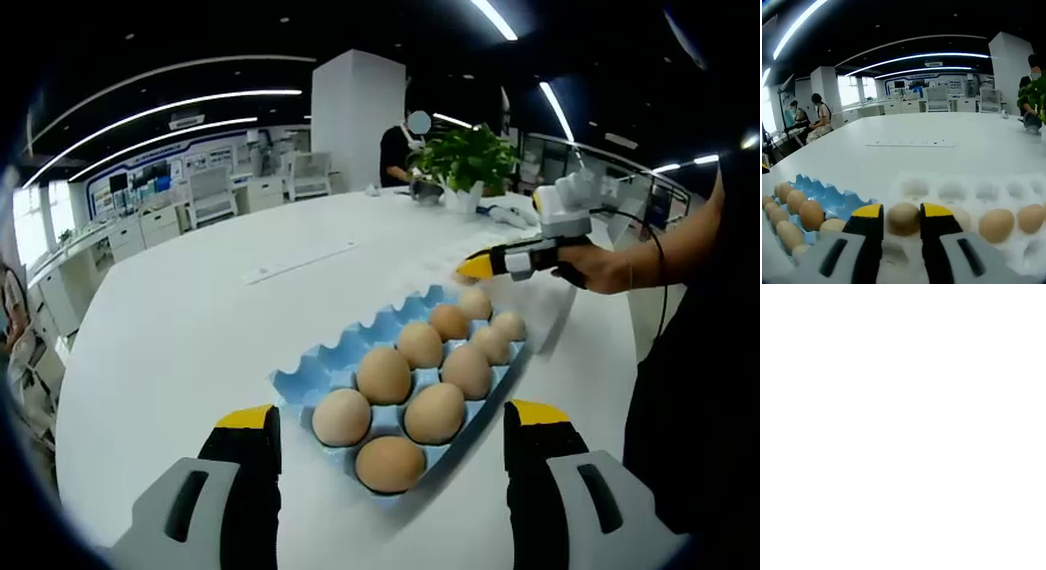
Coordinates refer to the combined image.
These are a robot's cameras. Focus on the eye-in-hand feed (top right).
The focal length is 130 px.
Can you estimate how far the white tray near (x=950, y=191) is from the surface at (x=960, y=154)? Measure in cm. 17 cm
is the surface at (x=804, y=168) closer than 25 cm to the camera no
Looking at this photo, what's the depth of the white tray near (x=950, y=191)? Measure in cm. 15 cm
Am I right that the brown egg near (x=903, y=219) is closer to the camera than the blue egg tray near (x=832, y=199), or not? yes
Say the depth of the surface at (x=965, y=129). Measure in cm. 47 cm
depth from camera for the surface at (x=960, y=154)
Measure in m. 0.30 m
